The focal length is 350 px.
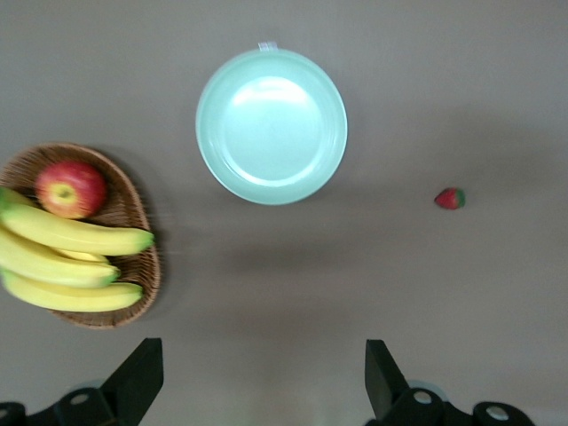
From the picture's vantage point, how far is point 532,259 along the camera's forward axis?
1.728ft

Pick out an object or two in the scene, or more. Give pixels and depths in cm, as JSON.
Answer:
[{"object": "wicker basket", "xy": [134, 214], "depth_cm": 47.8}]

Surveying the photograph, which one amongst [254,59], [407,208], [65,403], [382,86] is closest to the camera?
[65,403]

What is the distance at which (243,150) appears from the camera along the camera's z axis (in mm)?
471

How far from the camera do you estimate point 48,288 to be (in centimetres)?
47.1

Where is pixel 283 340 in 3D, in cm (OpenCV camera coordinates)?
(-0.5, 20.2, 56.1)

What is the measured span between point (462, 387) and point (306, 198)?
1.420 ft

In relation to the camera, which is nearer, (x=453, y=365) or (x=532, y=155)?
(x=532, y=155)

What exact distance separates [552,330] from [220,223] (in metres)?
0.566

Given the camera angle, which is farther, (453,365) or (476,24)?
(453,365)

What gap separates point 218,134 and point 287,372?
1.318ft

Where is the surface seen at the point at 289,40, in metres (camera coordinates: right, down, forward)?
(0.004, -0.228, 0.441)

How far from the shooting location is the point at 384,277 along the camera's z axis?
532mm

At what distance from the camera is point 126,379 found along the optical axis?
0.381 ft

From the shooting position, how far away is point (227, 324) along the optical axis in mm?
552

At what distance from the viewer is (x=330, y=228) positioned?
51.0cm

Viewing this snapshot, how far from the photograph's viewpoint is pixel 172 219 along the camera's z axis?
0.504 m

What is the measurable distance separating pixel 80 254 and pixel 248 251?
0.229m
